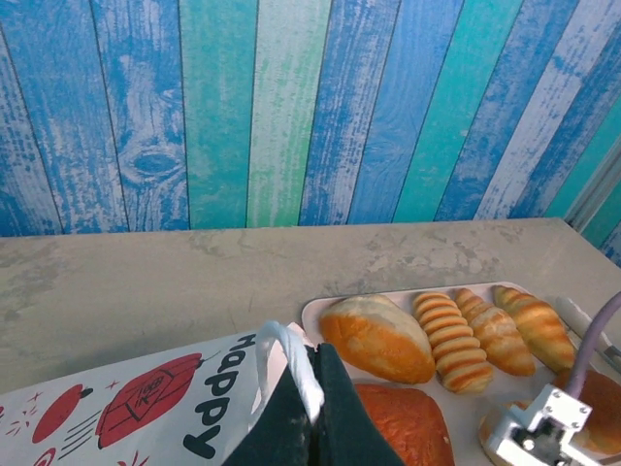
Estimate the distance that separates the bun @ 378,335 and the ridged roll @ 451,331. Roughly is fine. Roughly 11cm in a straight line.
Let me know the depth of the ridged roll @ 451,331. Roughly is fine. It's roughly 48cm from the lens.
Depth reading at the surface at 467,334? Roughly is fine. 49cm, roughly.
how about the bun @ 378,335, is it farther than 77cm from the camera No.
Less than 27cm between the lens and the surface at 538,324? No.
